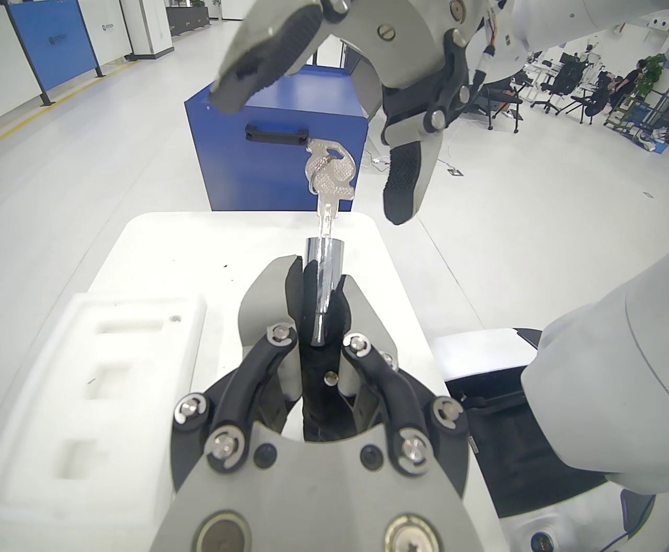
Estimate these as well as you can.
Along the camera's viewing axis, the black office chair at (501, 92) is 132.0 inches out.
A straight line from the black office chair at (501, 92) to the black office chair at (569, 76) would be 70.1 inches long.
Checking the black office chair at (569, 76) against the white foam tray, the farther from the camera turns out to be the black office chair.
